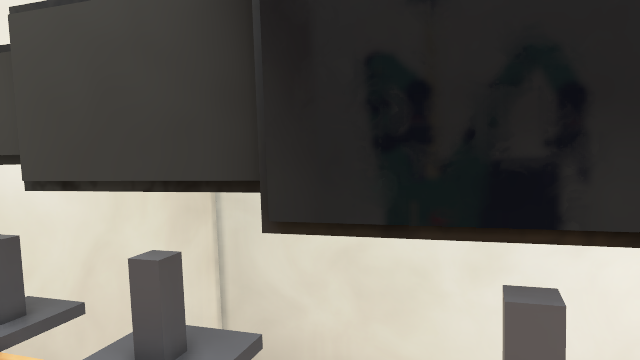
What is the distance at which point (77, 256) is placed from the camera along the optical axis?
4.768 feet

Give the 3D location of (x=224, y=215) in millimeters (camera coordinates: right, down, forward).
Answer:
(-451, 168, 2191)

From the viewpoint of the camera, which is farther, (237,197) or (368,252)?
(237,197)

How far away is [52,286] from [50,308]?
0.46 metres

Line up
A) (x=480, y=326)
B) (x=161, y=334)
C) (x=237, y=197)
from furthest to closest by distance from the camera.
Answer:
(x=237, y=197)
(x=480, y=326)
(x=161, y=334)

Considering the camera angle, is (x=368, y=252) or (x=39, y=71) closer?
(x=39, y=71)

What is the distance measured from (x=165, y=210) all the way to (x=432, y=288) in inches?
44.32

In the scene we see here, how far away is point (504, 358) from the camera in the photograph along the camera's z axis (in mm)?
477

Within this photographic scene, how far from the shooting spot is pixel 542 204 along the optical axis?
0.44m

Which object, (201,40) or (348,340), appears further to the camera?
(348,340)

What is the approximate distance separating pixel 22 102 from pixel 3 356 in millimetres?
448

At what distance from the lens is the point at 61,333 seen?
1.40 metres

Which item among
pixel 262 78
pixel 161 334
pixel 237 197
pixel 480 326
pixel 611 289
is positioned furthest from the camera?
pixel 237 197

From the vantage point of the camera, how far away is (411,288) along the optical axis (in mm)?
1924

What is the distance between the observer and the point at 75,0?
69.6 cm

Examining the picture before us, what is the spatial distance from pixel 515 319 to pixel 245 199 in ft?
5.78

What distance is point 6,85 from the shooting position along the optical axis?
804mm

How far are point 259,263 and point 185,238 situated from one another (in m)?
0.37

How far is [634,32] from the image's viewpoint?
1.317ft

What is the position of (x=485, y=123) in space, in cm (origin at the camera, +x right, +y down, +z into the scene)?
(16.0, -5.5, 44.8)

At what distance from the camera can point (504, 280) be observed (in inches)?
70.82

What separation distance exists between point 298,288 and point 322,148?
1.68m

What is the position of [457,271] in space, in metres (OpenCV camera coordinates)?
(0.550, 0.366, 1.855)
